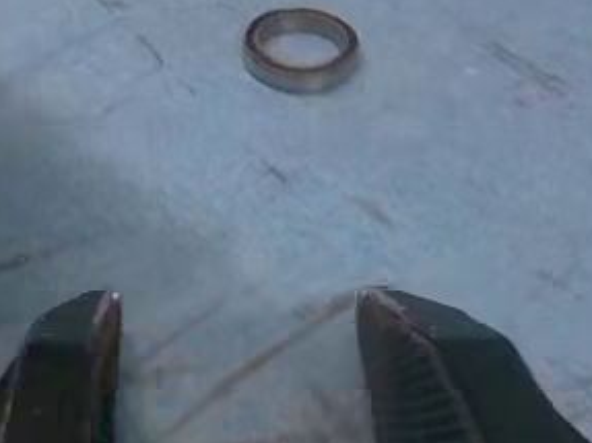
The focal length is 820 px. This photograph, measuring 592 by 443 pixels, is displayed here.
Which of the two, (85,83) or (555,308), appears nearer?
(555,308)

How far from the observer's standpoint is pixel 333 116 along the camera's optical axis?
144 mm

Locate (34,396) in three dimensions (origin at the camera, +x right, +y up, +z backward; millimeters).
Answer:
(-23, -16, -70)

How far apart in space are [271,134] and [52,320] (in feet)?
0.21

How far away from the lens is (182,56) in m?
0.15

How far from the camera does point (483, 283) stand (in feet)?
0.40

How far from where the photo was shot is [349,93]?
0.15m

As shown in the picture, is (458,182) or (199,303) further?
(458,182)

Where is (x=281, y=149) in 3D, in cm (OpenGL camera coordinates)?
(-0.3, 1.2, -13.8)

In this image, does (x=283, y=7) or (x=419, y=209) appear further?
(x=283, y=7)

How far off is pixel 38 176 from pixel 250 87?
1.65 inches

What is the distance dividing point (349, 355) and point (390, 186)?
0.109 feet

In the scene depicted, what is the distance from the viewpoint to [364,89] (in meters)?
0.15

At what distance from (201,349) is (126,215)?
27 millimetres

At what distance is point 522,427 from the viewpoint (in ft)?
0.24

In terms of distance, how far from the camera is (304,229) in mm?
127

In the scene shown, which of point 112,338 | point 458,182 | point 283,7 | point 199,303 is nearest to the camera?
point 112,338

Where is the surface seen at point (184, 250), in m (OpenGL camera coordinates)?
(-0.017, -0.004, -0.121)

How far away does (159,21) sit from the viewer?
6.24 inches

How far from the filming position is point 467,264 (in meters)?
0.12

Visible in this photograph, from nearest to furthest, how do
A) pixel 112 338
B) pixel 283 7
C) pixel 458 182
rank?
pixel 112 338 < pixel 458 182 < pixel 283 7
